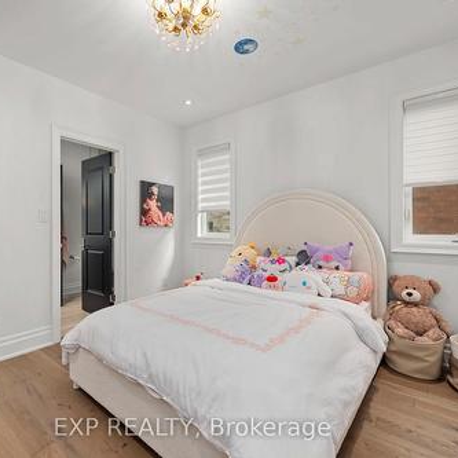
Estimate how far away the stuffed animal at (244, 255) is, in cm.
298.8
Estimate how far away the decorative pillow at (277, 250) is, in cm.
306.6
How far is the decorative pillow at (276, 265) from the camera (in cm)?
261.7
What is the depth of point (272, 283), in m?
2.520
